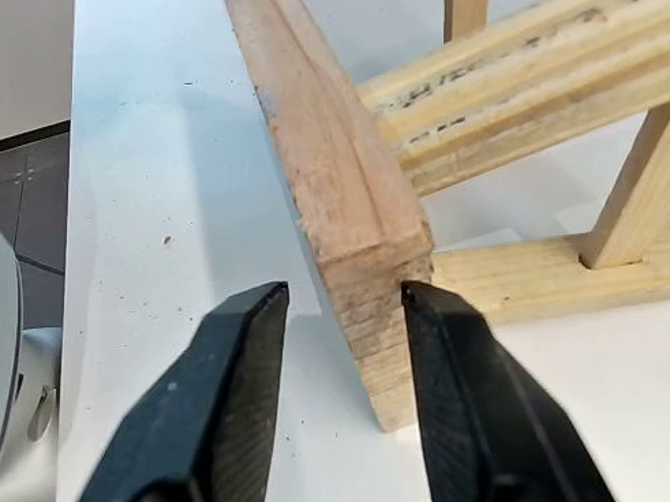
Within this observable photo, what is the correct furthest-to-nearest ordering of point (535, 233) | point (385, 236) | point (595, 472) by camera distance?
1. point (535, 233)
2. point (385, 236)
3. point (595, 472)

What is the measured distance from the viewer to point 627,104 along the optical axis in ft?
0.339

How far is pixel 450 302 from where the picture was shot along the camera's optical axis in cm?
8.7

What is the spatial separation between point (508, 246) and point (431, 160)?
4.40 inches

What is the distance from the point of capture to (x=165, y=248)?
0.257m

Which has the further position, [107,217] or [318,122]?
[107,217]

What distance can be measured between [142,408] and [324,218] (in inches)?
1.96

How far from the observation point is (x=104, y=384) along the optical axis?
0.217m

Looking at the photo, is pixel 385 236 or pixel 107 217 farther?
pixel 107 217

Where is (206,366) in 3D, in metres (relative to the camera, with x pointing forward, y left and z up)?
(0.067, 0.021, -0.019)

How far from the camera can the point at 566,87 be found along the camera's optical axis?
0.329 ft

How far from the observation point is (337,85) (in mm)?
113

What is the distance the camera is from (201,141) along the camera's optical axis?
12.43 inches

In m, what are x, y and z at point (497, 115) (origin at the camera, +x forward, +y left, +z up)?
(0.106, -0.042, 0.035)

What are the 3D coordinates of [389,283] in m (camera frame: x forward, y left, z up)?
(0.096, -0.013, -0.008)

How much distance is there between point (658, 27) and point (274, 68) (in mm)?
97

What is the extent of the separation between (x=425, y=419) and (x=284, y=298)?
44 millimetres

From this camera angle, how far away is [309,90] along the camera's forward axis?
0.376 feet

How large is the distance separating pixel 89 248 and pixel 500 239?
0.247 metres

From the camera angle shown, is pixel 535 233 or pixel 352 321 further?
pixel 535 233

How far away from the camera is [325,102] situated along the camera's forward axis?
11.1cm

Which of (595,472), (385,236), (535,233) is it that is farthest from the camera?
(535,233)

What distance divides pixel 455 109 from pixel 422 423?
0.260ft
